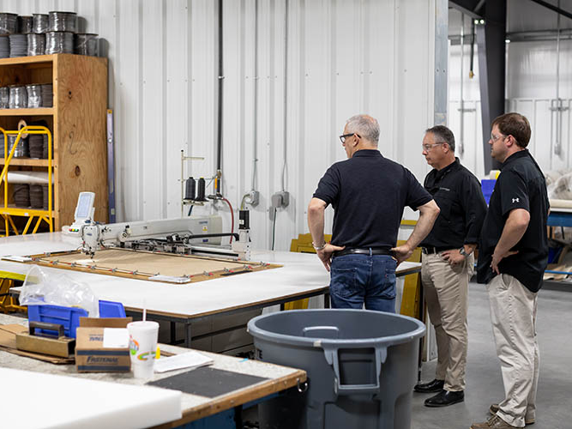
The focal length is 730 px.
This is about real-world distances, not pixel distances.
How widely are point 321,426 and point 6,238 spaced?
4.10m

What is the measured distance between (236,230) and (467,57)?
8.07 metres

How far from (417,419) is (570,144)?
8.84 m

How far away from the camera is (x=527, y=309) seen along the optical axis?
4.03 meters

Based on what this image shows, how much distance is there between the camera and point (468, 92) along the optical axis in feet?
42.5

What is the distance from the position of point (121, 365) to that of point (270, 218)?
162 inches

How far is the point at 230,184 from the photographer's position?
21.4 feet

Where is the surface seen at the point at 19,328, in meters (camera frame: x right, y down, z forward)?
(-1.04, 0.44, 2.84)

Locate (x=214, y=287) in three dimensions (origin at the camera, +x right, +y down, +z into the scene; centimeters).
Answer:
(-38, 39, 389)

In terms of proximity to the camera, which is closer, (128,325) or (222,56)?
(128,325)

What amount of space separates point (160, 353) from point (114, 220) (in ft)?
16.3

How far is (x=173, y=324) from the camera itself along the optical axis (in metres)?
3.80

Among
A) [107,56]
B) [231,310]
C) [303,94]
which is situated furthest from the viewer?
[107,56]

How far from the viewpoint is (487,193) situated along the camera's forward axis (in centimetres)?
874

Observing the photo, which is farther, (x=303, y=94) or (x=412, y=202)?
(x=303, y=94)

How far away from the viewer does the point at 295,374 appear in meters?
2.35

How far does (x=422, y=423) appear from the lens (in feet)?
14.2

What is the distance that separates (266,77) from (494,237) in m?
2.89

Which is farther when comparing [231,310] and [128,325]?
[231,310]

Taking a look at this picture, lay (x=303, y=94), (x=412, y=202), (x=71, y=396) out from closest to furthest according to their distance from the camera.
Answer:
(x=71, y=396) < (x=412, y=202) < (x=303, y=94)

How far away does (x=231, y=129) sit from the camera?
256 inches

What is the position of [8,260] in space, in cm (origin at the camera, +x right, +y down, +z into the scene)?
(-179, 29, 468)

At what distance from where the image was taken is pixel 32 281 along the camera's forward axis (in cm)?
290
